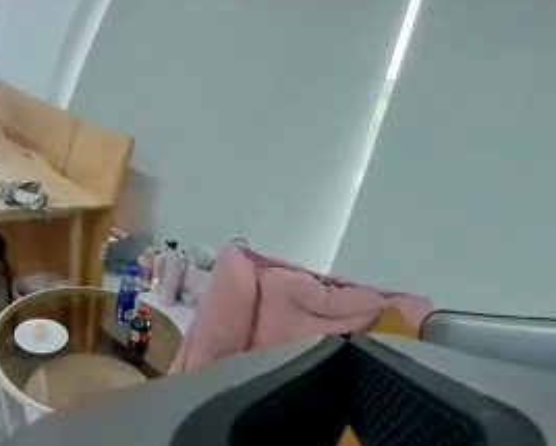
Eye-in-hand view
Find the real distance, not the image one, between the point at 328,100 and the point at 79,156. In m, please.

1.16 meters

Find the real distance, not the image one, between the point at 198,73 and the point at 453,293. In m, please.

1.42 meters

Find the real distance, not the image one, between the point at 169,276 and the point at 148,121. In m, please.

0.75 meters

Say which is more distant from the camera: the point at 453,293 or the point at 148,121.

the point at 148,121

Tell me the distance from the viewpoint to the point at 198,73. In m, please.

1.35 meters

How much deeper does the point at 79,156 sit in the image than the point at 328,100? In m, please.

0.22 meters

How far from the camera would you say the point at 169,276 is? In m, please.

1.28 meters

